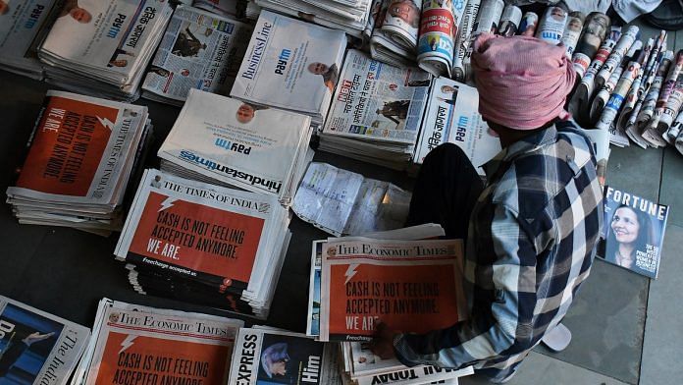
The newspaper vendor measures 0.4 m across.
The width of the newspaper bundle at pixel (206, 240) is 0.4 m.
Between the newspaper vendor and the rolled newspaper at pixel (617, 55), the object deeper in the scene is the rolled newspaper.
